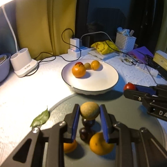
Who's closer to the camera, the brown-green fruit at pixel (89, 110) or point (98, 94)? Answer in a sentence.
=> When the brown-green fruit at pixel (89, 110) and point (98, 94) are compared by distance to the camera, the closer is the brown-green fruit at pixel (89, 110).
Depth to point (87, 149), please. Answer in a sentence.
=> In camera coordinates, point (87, 149) has a depth of 5.3in.
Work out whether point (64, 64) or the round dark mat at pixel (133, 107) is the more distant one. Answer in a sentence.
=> Checking point (64, 64) against the round dark mat at pixel (133, 107), the farther from the camera turns out to be point (64, 64).
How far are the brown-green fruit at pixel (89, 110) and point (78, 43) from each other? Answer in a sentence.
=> A straight line from the brown-green fruit at pixel (89, 110) to point (78, 43) would be 14.4in long.
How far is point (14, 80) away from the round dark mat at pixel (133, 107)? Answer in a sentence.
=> The vector from point (14, 80) to the round dark mat at pixel (133, 107) has a length of 16.2in.
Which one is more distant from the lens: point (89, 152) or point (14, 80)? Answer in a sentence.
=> In terms of distance to the camera, between point (89, 152) and point (14, 80) the larger belongs to point (14, 80).
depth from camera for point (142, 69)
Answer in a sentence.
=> The distance between the camera and point (142, 69) comes out to 13.8in.
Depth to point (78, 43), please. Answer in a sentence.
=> The image puts point (78, 43) at a depth of 15.6in.
